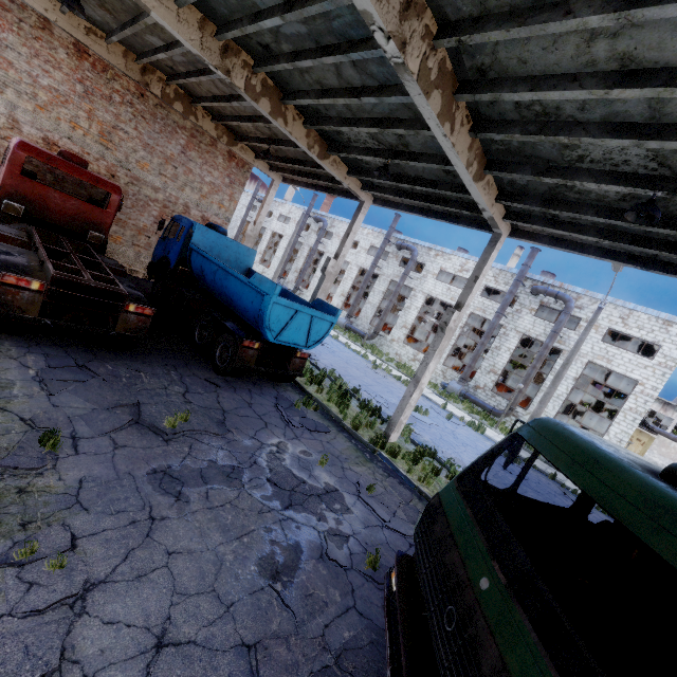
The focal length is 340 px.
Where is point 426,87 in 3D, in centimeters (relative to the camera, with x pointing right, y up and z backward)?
(155, 442, -595)

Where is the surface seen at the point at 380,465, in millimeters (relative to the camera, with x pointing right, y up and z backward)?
(1163, -3548, -9422)

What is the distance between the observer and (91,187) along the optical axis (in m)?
14.2

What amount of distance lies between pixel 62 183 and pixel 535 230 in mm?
17534

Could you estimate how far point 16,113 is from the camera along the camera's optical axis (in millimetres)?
11977

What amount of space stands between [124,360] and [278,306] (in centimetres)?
404

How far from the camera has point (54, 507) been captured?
13.7ft

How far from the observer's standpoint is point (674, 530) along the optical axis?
2076 mm

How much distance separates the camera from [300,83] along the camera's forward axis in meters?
9.30

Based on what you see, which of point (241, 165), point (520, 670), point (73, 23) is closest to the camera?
point (520, 670)

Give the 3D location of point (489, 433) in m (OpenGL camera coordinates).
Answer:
(9.14, -5.74, -20.53)

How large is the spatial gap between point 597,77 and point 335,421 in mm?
9690

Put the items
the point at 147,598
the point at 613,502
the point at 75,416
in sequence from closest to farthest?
the point at 613,502 < the point at 147,598 < the point at 75,416

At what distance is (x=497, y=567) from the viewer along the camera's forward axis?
2.71 meters

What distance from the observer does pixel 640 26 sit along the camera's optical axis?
425 cm

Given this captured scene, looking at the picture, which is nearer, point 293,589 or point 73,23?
point 293,589

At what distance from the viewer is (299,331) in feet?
33.9

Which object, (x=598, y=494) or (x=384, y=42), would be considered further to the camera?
(x=384, y=42)

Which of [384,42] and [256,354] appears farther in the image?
[256,354]

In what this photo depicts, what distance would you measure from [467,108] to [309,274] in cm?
6318

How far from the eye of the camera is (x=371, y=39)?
21.4 feet

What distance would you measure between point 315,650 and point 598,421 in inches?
3513

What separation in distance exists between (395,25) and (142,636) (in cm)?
829
